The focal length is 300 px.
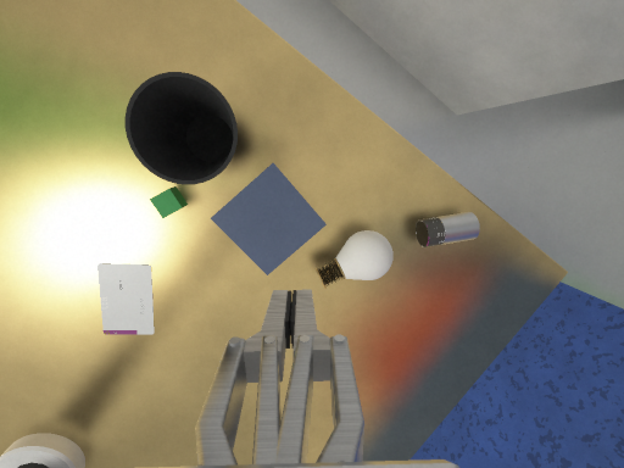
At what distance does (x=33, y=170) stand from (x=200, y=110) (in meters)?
0.17

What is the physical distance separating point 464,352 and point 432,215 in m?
0.21

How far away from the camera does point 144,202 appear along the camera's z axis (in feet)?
1.03

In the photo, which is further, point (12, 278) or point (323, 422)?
point (323, 422)

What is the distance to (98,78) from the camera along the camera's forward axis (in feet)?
0.93

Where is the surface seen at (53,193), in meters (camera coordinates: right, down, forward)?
(-0.258, -0.041, 0.301)

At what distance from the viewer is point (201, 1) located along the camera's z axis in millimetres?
278

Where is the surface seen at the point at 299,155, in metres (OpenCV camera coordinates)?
(-0.014, -0.085, 0.325)

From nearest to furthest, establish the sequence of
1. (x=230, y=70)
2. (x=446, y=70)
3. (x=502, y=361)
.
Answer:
(x=230, y=70), (x=502, y=361), (x=446, y=70)

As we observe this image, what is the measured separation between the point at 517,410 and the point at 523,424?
2.2 cm

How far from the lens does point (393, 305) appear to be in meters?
0.39

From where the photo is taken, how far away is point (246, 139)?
1.028 feet

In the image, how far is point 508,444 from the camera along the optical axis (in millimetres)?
479

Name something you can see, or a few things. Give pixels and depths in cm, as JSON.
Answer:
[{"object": "battery", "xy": [447, 229], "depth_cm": 33.5}, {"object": "card", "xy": [126, 299], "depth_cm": 33.7}, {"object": "block", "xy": [168, 201], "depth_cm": 29.7}, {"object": "tile", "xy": [268, 219], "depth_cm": 33.4}, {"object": "cup", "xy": [180, 128], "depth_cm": 28.5}, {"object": "bulb", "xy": [360, 258], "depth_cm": 31.0}]

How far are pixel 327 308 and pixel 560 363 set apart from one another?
40.5cm

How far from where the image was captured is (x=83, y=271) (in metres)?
0.32

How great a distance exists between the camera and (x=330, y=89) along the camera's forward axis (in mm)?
313

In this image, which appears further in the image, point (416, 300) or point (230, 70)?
point (416, 300)
